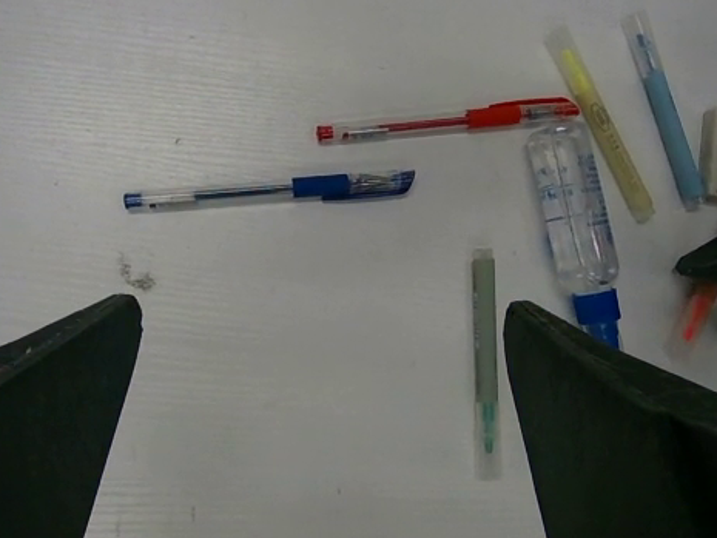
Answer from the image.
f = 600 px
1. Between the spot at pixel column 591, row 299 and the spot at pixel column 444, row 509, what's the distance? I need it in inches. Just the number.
5.2
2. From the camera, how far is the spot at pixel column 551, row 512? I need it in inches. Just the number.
4.7
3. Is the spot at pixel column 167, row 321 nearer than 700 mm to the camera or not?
Yes.
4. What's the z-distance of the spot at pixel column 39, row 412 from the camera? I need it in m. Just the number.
0.101
